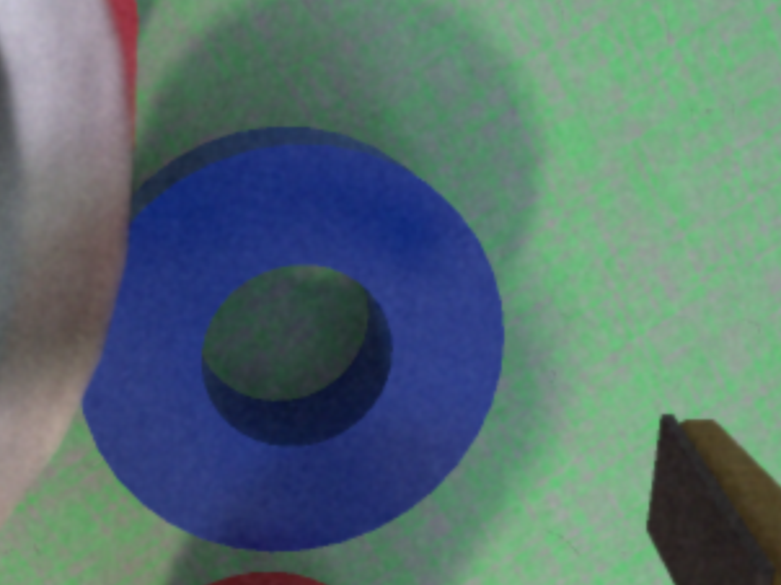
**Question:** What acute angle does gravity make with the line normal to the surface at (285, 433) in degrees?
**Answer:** 89°

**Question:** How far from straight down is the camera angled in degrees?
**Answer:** 23°

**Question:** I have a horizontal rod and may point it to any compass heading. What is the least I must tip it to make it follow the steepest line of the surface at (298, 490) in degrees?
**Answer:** 0°

